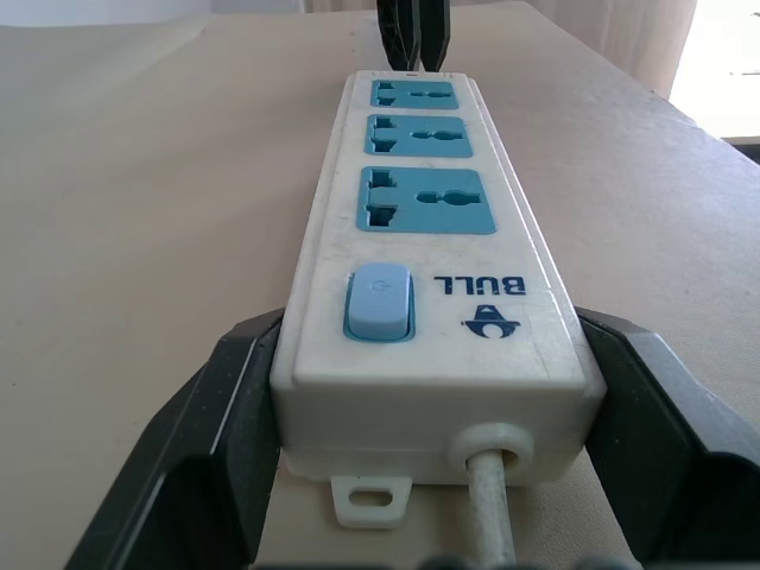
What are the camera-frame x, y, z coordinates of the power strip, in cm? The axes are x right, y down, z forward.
[0.9, 1.1, 8.0]
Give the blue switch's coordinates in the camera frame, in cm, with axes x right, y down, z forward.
[0.0, 0.4, 8.2]
